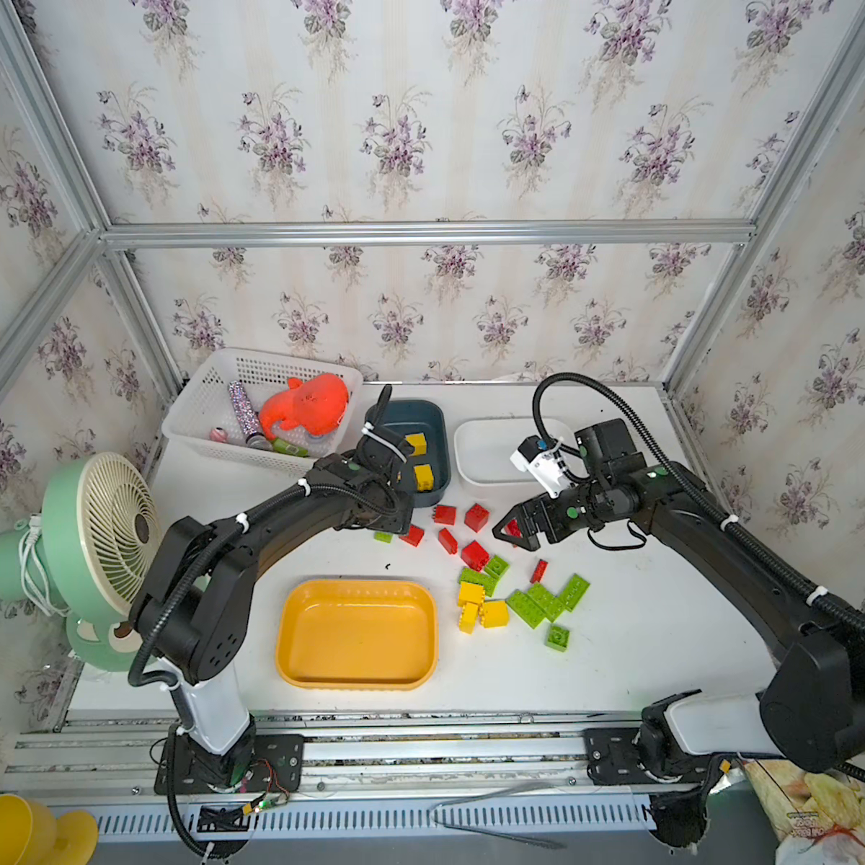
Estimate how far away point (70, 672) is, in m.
0.858
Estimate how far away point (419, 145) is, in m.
0.923
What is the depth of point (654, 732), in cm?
66.5
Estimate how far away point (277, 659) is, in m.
0.779
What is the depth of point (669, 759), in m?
0.664
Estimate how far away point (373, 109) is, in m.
0.881
